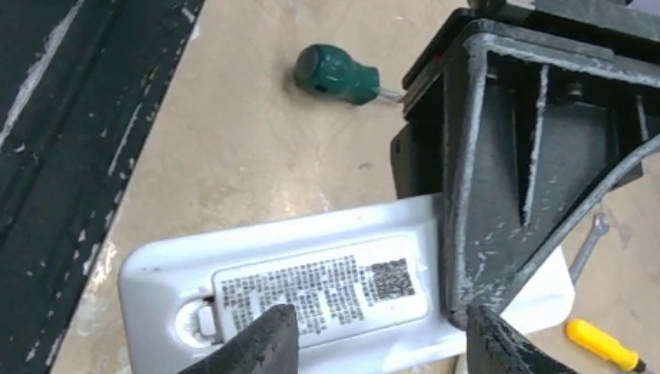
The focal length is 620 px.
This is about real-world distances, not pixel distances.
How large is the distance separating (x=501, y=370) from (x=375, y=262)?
0.249 ft

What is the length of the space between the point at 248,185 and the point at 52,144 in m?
0.108

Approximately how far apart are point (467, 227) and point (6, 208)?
0.233 m

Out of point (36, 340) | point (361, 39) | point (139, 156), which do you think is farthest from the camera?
point (361, 39)

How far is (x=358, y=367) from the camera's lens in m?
0.163

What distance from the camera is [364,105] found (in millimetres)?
457

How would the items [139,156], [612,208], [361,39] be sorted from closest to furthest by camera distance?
[139,156]
[361,39]
[612,208]

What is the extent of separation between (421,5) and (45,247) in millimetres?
360

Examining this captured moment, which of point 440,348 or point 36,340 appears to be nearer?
point 440,348

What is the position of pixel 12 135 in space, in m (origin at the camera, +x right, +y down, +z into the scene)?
(-0.154, -0.025, 0.320)

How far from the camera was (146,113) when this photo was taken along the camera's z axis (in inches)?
14.35

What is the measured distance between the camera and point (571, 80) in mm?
186

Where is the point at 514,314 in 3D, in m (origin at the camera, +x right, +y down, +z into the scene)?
(0.054, 0.038, 0.178)

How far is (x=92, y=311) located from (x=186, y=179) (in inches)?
3.50

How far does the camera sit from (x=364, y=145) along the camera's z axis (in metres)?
0.445

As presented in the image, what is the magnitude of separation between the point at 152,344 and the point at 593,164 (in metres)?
0.139

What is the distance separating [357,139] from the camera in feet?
1.451

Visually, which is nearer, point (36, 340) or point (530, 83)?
point (530, 83)

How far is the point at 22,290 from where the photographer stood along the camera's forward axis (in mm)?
300

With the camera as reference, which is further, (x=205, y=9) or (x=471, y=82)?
(x=205, y=9)

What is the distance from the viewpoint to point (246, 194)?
0.380 m

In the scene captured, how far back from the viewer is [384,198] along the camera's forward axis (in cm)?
43.7

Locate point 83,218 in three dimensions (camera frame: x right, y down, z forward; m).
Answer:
(-0.123, 0.016, 0.326)
